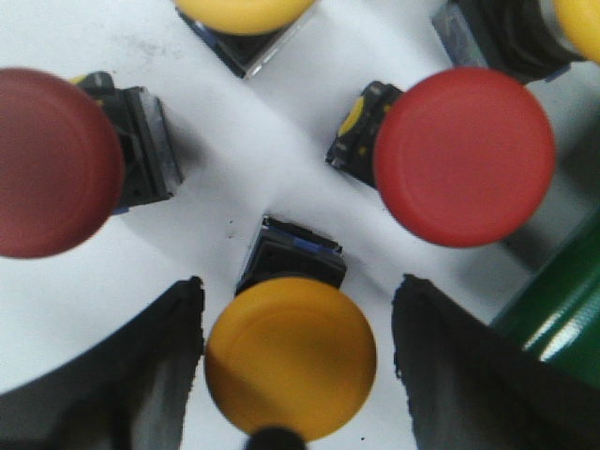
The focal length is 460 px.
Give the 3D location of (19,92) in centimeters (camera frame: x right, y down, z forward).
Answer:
(-5.3, -2.1, 8.7)

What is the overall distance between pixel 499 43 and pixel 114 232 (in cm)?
14.2

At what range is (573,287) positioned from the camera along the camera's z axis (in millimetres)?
113

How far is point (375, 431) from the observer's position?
0.616ft

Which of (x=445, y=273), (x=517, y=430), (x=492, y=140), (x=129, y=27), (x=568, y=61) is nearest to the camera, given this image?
(x=517, y=430)

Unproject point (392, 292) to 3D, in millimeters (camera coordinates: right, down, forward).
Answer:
(36, 34, 180)

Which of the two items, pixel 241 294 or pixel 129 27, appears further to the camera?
pixel 129 27

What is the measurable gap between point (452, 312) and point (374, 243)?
3.02 inches

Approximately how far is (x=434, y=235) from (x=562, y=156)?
108 mm

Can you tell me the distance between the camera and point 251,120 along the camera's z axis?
6.54 inches

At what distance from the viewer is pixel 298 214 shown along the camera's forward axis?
0.172 meters

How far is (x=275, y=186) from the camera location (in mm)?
170

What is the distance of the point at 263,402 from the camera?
0.102 meters

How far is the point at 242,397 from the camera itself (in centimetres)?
10.2

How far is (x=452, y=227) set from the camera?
0.098 metres

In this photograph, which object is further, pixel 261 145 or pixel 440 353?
pixel 261 145

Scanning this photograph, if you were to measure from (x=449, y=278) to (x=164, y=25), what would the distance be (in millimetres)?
140

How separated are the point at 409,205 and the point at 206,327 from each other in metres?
0.110

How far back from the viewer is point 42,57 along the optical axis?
158 mm

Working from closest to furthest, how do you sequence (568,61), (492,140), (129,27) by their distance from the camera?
(492,140), (568,61), (129,27)

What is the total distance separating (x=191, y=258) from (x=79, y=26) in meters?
0.089

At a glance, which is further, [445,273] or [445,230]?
[445,273]

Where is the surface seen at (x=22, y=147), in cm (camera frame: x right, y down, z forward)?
(-5.3, -1.1, 8.8)
